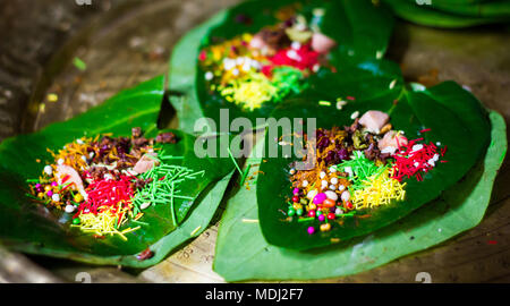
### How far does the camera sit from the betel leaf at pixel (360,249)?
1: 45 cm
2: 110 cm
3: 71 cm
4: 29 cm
4: 29 cm

